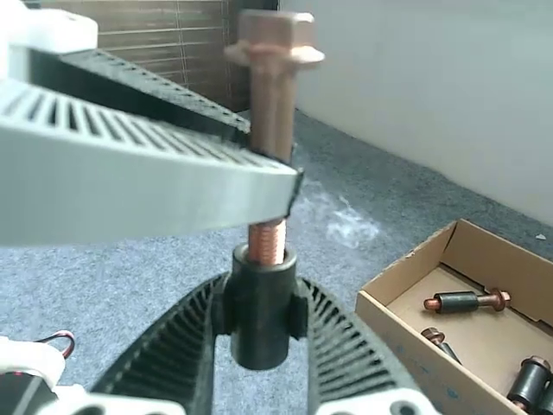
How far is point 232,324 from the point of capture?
0.120 meters

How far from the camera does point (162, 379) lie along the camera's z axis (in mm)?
82

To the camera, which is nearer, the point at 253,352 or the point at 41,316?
the point at 253,352

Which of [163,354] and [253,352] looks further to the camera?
[253,352]

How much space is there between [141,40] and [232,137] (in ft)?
2.046

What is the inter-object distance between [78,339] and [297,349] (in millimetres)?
185

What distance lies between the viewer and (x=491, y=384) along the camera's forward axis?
29.5cm

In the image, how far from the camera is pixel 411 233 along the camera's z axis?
45.3 cm

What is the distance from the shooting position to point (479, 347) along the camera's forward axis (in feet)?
1.058

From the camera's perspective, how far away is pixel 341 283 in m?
0.385

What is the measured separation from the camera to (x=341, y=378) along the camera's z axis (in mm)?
83

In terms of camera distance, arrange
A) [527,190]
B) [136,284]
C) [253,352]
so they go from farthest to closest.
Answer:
[527,190]
[136,284]
[253,352]

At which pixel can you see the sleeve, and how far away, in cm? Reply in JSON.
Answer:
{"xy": [259, 332], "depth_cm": 11.7}

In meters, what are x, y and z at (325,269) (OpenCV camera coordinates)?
(0.040, 0.063, 0.401)

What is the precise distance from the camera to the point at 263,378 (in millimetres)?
300

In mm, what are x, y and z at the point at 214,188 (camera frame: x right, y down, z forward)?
(-14, -4, 75)

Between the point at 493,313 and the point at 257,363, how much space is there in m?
0.305

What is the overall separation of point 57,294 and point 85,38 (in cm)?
34.1
